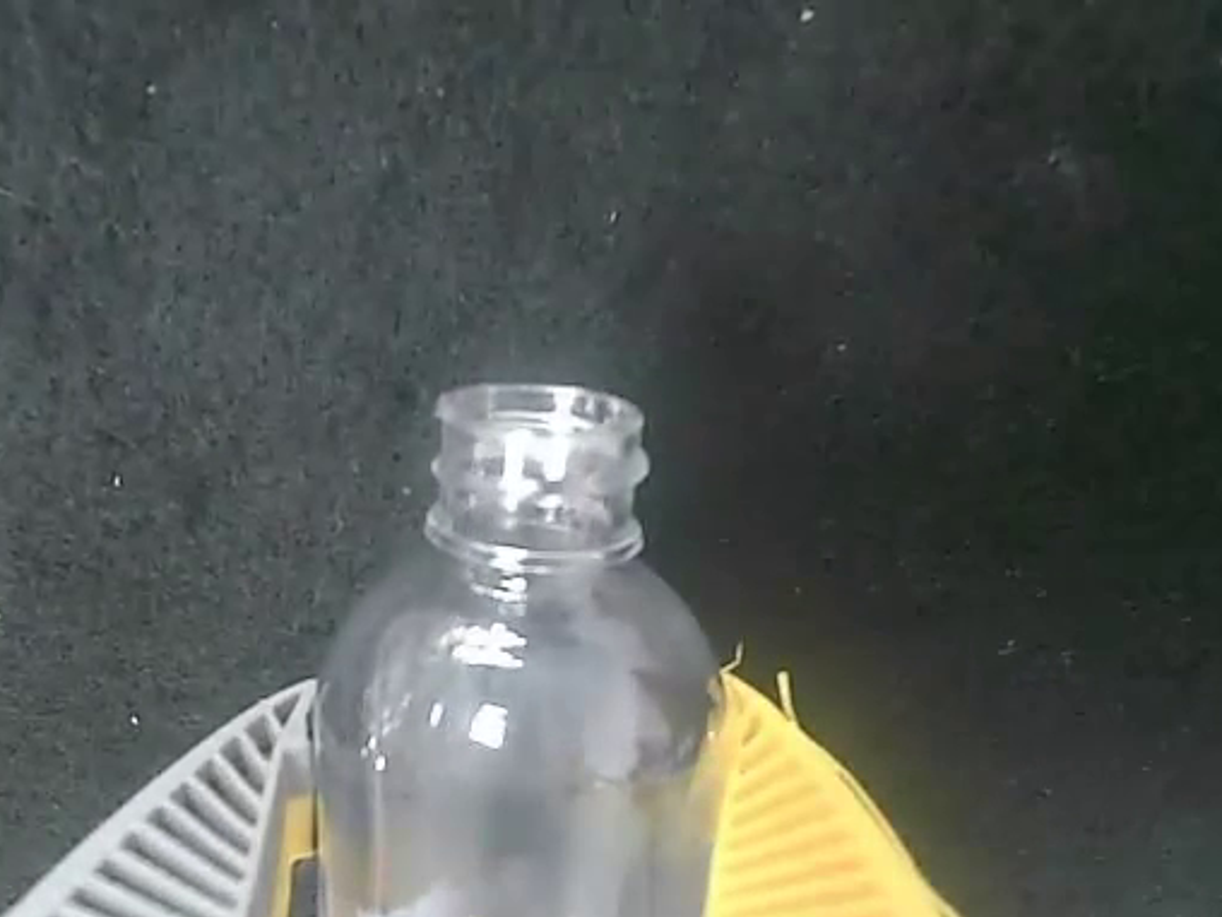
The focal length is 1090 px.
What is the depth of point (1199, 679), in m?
0.145
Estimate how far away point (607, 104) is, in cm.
13.2
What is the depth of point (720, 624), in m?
0.153
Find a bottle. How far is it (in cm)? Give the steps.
Pixel: (520, 793)
Edges: (316, 770), (715, 770)
Apparent size = 715 − 316 = 399 px
Physical size ≈ 4.1 cm
Distance = focal length × physical size ÷ apparent size = 1090 × 4.1 ÷ 399 = 11.2 cm
